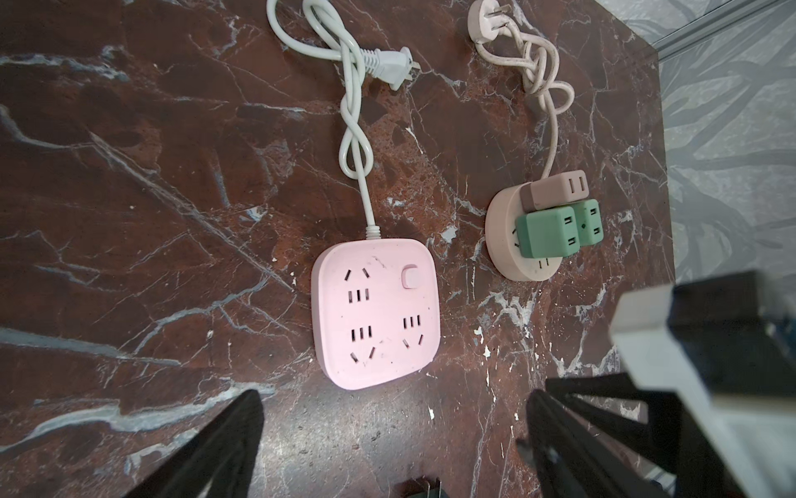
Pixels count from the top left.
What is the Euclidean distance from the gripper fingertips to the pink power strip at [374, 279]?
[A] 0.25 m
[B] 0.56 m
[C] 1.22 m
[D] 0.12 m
[D]
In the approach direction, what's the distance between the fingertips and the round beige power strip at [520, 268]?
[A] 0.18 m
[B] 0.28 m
[A]
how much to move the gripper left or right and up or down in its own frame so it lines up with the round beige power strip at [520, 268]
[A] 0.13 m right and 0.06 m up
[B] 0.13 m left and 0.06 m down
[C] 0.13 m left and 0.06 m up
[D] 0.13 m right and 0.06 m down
[D]
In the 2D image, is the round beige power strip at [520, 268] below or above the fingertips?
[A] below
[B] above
[B]
